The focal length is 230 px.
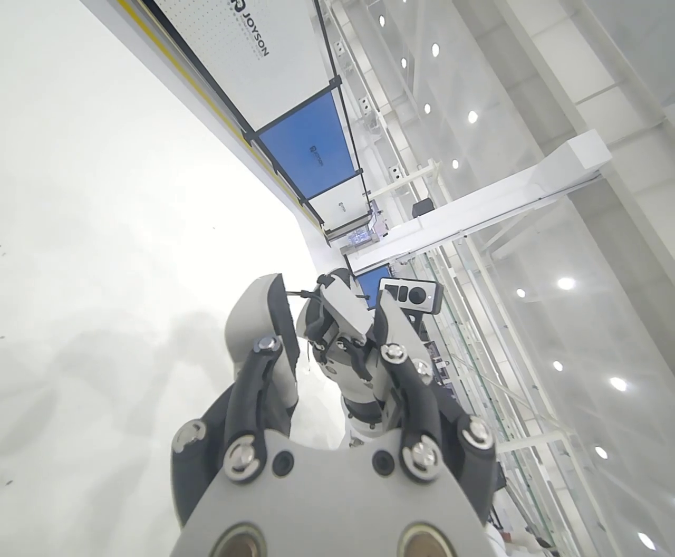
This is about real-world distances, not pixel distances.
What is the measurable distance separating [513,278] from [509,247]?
0.53 meters

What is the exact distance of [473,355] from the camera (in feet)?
15.72

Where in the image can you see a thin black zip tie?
[300, 294]

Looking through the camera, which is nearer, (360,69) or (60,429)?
(60,429)

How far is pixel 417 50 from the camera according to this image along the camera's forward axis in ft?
12.64

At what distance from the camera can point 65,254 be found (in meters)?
0.15

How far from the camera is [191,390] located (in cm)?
19.6

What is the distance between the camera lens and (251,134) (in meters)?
1.82

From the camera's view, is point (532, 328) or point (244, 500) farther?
point (532, 328)

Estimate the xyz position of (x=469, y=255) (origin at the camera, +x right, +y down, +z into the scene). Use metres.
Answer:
(2.628, -0.564, 4.486)

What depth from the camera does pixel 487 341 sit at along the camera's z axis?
4.72 meters

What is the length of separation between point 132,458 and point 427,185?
5.21m

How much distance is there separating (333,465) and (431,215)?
11.505ft

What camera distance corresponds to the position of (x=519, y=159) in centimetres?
301.5

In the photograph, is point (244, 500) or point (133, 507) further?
point (133, 507)

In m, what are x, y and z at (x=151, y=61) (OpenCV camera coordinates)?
(-0.894, -1.105, 1.168)

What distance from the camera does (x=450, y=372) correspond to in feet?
16.11

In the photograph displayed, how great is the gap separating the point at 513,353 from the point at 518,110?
3.83m
